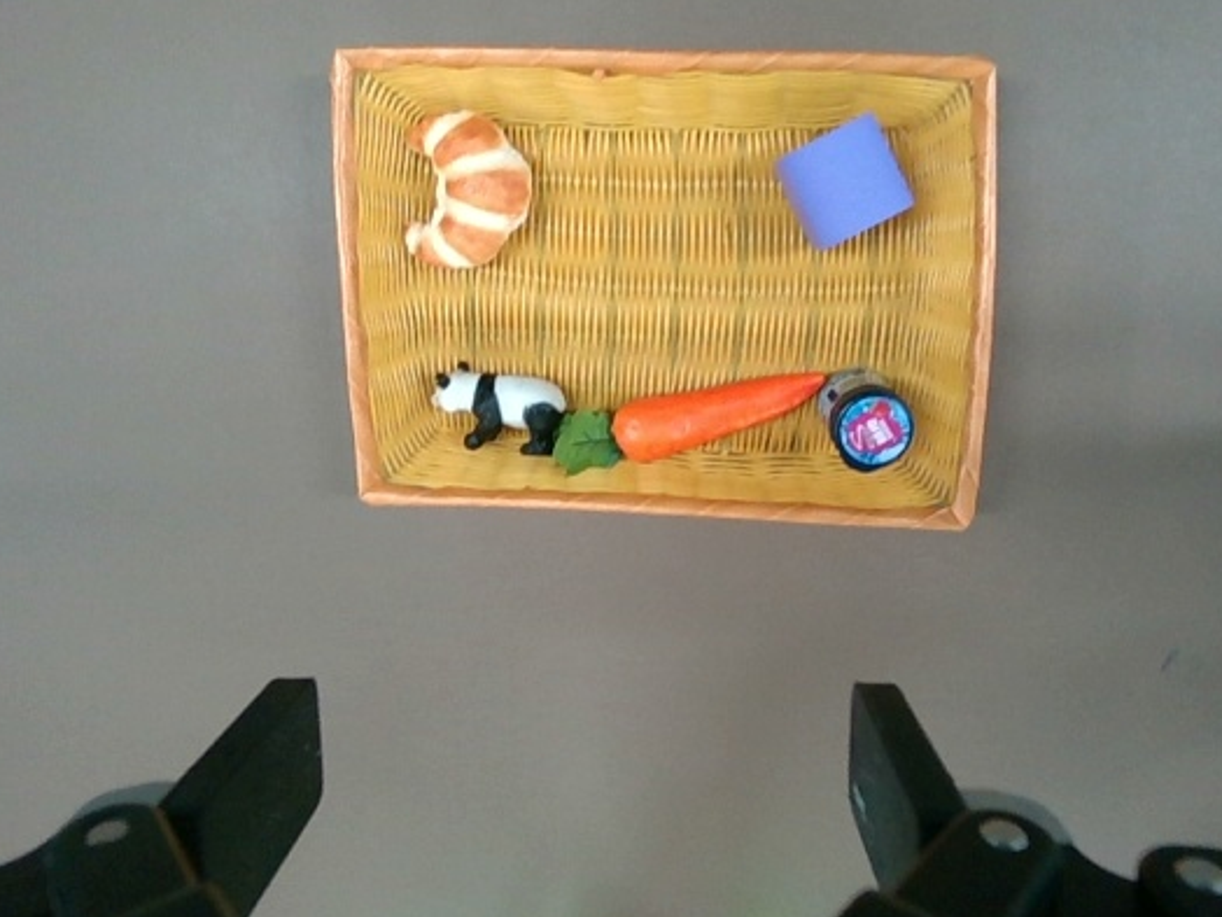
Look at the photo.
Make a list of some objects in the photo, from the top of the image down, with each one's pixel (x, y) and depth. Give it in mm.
blue cube: [847, 180]; 529 mm
toy croissant: [483, 190]; 562 mm
yellow wicker basket: [661, 248]; 611 mm
toy panda: [497, 402]; 606 mm
orange toy carrot: [663, 425]; 598 mm

